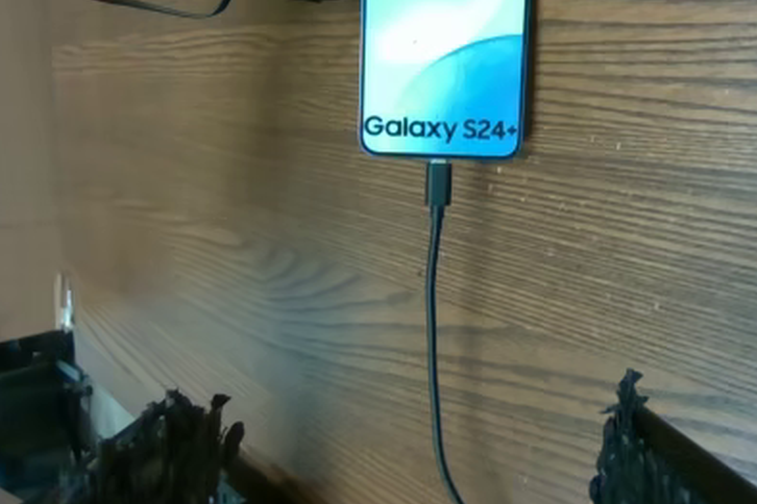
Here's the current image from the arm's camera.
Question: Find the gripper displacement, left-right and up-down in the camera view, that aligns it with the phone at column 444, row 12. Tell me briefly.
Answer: Jog 1.3 cm to the right and 3.0 cm up.

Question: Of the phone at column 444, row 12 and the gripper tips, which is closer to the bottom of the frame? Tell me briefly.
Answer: The gripper tips are nearer the bottom of the frame than the phone at column 444, row 12.

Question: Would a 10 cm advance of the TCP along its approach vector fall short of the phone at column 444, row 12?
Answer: yes

